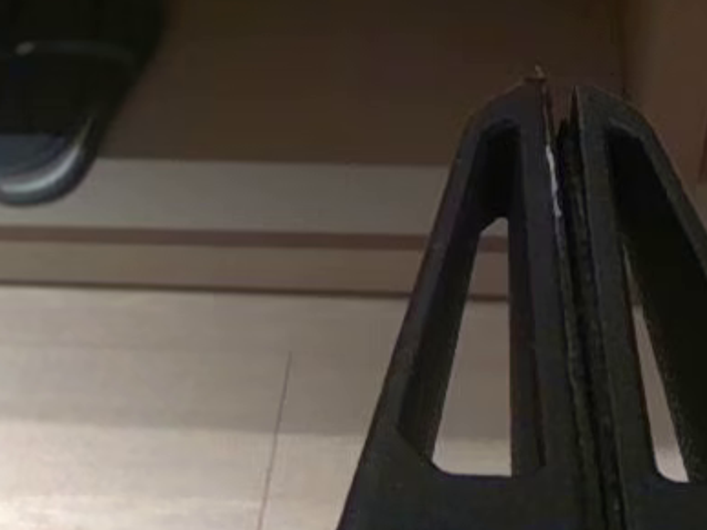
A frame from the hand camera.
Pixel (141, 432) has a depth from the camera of 35.0 inches.
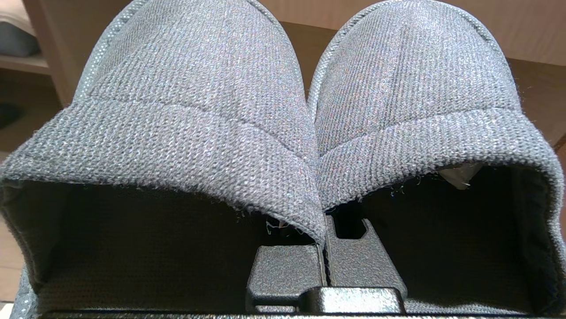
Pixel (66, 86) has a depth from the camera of 26.1 inches.
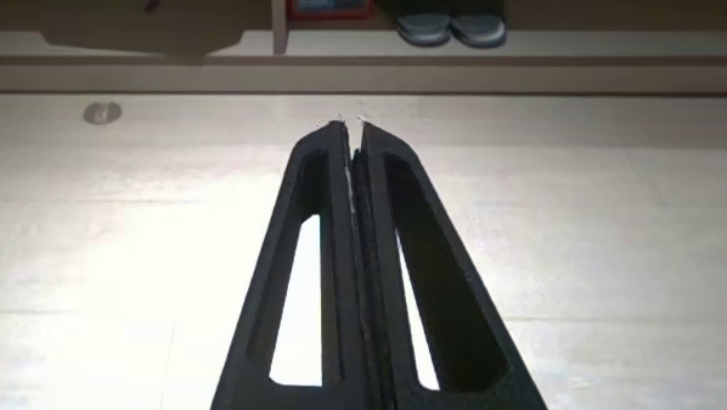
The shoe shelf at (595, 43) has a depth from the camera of 50.2 inches.
